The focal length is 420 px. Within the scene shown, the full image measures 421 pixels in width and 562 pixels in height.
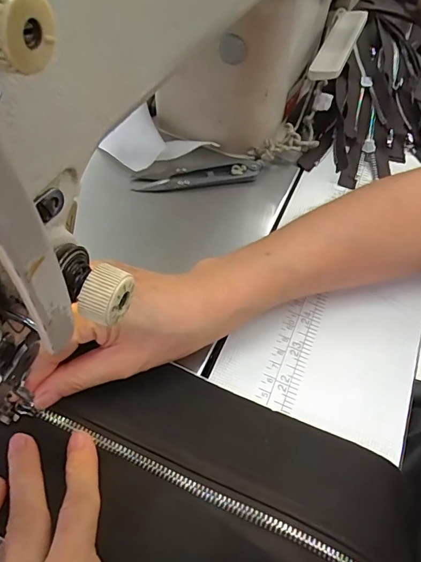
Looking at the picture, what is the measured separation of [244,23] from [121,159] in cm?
13.7

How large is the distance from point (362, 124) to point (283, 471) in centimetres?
30.8

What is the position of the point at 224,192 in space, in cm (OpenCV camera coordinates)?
(1.2, -7.3, 34.9)

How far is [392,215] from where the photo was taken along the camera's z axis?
27.3 centimetres

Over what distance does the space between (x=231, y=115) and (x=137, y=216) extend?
0.367 ft

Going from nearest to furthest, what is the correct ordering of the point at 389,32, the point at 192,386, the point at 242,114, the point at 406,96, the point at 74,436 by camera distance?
the point at 74,436 < the point at 192,386 < the point at 242,114 < the point at 406,96 < the point at 389,32

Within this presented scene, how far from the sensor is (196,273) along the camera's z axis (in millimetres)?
253

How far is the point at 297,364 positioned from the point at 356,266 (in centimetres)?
7.4

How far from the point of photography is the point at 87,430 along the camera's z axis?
235 millimetres

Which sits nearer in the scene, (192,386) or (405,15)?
(192,386)

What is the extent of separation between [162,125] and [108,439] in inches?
10.60

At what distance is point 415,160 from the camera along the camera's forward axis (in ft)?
1.257

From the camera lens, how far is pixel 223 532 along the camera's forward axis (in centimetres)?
20.5

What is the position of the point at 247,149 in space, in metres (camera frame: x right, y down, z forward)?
(0.032, -0.114, 0.364)

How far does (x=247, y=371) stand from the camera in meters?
0.264

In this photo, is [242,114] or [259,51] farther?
[242,114]

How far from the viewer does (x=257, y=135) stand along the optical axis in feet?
1.159

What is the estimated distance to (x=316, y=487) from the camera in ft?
0.722

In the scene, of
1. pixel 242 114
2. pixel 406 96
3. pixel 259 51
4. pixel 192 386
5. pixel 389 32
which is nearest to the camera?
pixel 192 386

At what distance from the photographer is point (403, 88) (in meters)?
0.413

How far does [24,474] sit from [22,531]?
0.029m

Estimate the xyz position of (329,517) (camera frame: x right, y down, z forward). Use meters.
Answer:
(0.060, 0.119, 0.213)

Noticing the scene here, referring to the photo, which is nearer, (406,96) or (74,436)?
(74,436)
